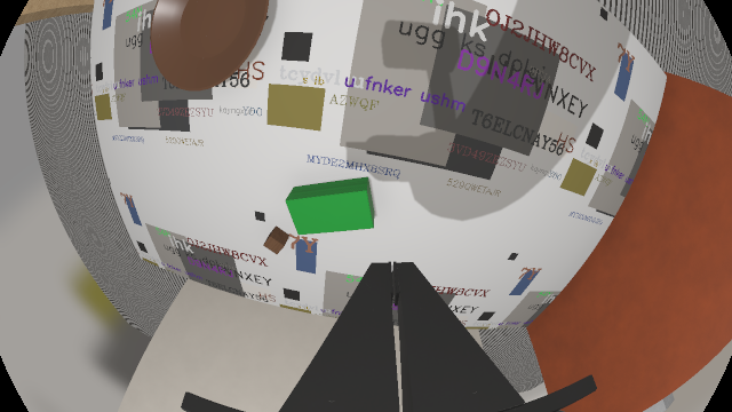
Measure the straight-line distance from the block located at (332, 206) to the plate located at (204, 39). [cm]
about 25.7 cm
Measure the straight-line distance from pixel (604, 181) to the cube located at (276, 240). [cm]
about 51.6 cm
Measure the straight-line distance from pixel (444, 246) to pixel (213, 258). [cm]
about 40.2 cm
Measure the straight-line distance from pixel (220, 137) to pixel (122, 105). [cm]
about 22.3 cm
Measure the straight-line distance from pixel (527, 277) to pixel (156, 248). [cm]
about 76.7 cm
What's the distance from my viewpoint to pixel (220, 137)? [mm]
about 267 mm
